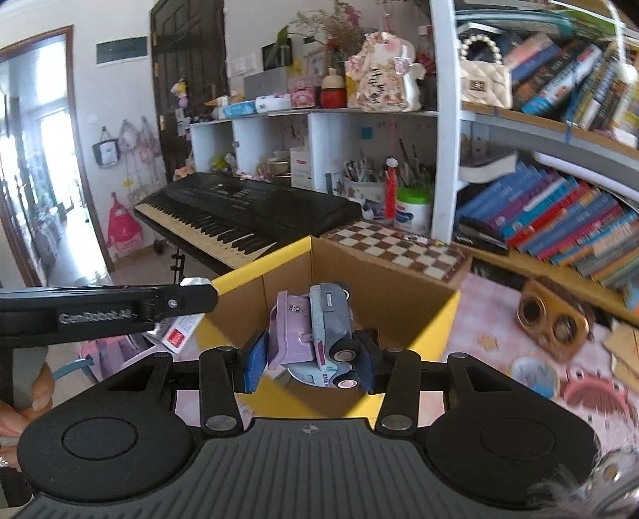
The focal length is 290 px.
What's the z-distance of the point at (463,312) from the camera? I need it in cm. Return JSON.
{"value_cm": 44.4}
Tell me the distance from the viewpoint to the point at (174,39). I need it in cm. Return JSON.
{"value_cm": 149.8}
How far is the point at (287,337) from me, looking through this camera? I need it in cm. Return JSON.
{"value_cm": 12.0}
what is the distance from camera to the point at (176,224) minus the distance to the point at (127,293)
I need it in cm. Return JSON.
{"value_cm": 74.3}
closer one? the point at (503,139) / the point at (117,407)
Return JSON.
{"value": "point at (117,407)"}
